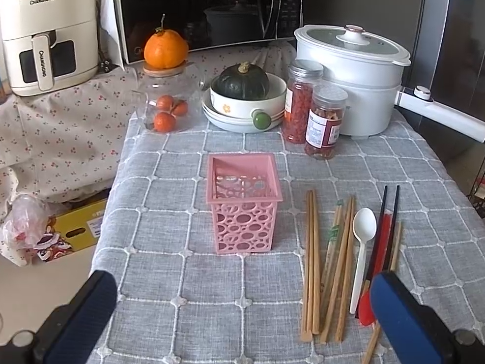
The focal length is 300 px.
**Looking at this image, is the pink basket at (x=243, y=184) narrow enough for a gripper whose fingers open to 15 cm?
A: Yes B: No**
A

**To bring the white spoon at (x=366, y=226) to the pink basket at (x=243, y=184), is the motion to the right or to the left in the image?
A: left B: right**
A

